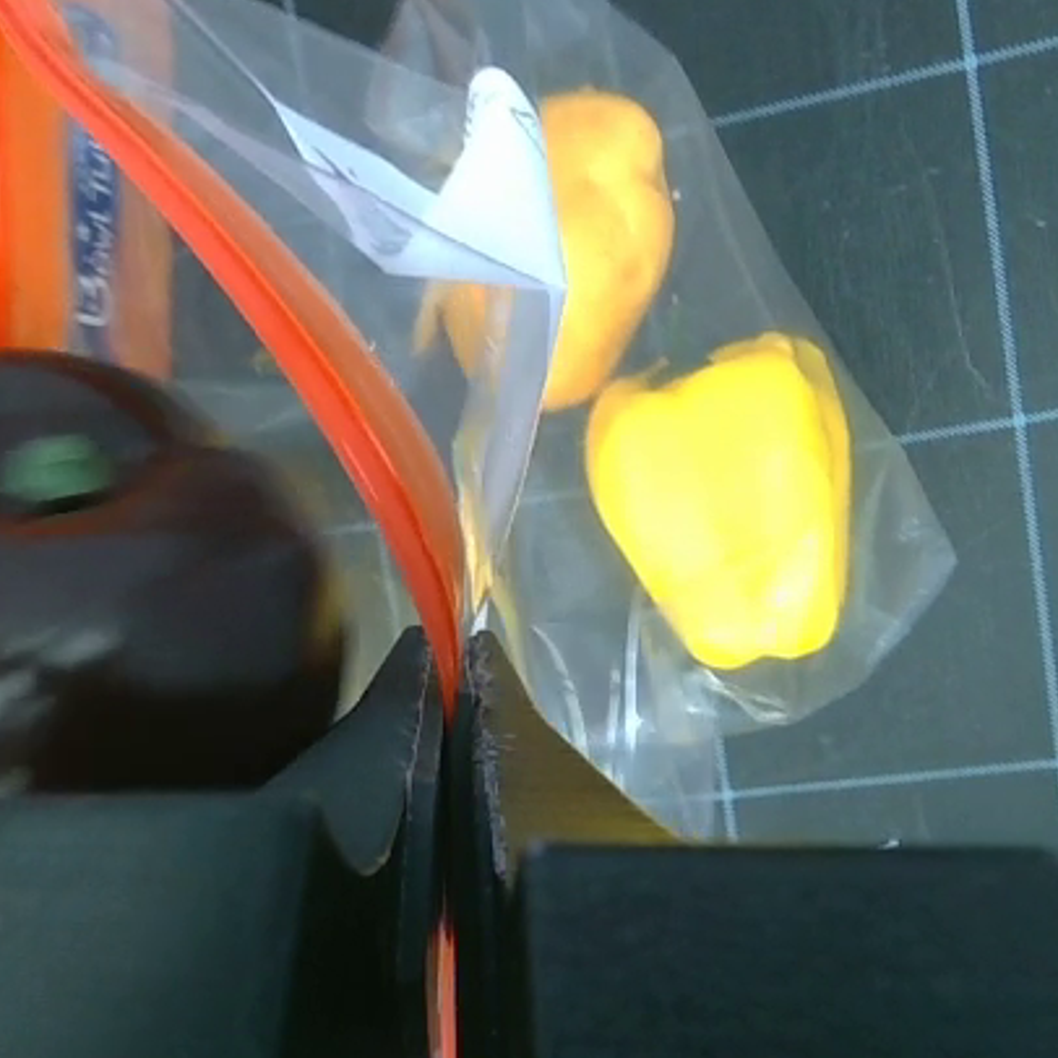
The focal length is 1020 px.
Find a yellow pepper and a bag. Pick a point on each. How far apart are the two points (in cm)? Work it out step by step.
Yellow pepper: pixel (720, 467), depth ≈ 28.7 cm
Bag: pixel (728, 545), depth ≈ 28.9 cm
Offset in the image plane ≈ 2.2 cm
Depth offset = 28.9 - 28.7 = 0.2 cm
Straight-line distance = √(offset in the image plane² + depth offset²) = √(2.2² + 0.2²) = 2.2 cm
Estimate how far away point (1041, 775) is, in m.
0.314
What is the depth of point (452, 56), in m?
0.331
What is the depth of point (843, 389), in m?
0.316
